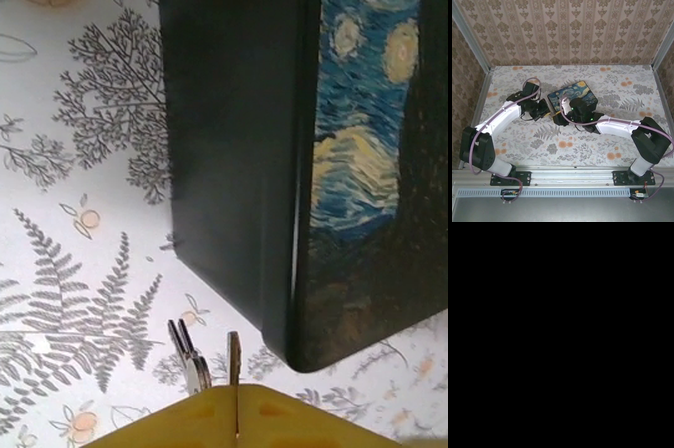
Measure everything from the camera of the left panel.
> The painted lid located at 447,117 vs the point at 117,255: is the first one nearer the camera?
yep
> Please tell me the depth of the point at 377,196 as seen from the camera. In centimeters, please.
14.5
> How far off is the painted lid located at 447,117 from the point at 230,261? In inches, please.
3.3
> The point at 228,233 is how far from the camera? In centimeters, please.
16.7
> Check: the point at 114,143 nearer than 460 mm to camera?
yep
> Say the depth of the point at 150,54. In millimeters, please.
182
